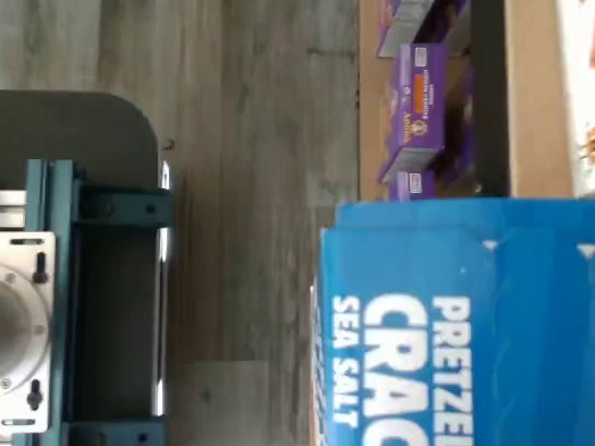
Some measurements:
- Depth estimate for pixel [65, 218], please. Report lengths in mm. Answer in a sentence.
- That's 653 millimetres.
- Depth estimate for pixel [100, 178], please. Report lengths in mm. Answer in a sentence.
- That's 723 millimetres.
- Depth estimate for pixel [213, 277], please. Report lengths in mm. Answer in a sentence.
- That's 1043 millimetres.
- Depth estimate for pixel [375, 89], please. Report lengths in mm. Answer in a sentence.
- That's 1038 millimetres.
